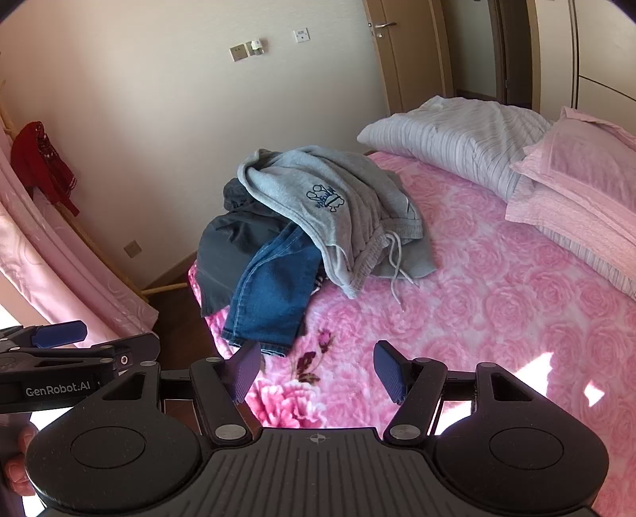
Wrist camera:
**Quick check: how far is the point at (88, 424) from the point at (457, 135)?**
38.5 in

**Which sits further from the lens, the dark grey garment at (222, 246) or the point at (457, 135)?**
the point at (457, 135)

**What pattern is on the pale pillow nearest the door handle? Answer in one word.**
Striped

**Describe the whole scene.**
A bedroom is seen from behind a black gripper, with a bed covered in pink floral bedding. A pile of grey, dark and denim clothes lies on the bed, and pillows are on the right. A pink curtain hangs at the left, and there is a door at the back.

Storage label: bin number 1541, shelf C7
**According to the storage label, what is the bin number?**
Bin number 1541

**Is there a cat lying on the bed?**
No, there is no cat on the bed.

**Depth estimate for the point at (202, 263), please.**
25.3 in

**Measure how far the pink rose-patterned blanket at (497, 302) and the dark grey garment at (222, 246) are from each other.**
23.1 in

